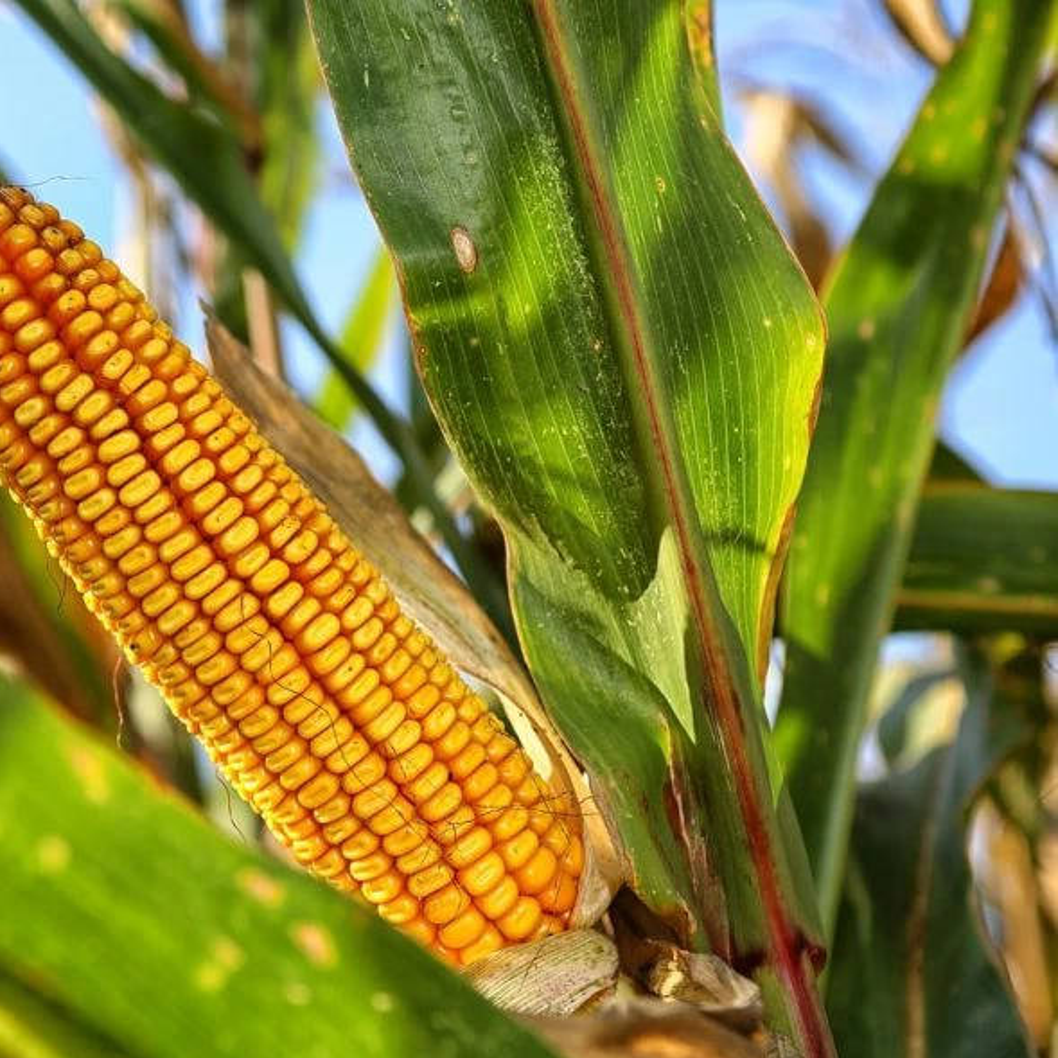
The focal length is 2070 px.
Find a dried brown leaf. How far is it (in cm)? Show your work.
Position in the image: (548, 974)
Endpoints: (471, 985), (618, 965)
Apparent size = sqrt((618 - 471)^2 + (985 - 965)^2) = 148 px
Real size ≈ 2.7 cm
Depth = focal length * real size / apparent size = 2070 * 2.7 / 148 = 37.8 cm
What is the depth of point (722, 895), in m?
0.38
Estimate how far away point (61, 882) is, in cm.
28.4
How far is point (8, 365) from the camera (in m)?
0.38
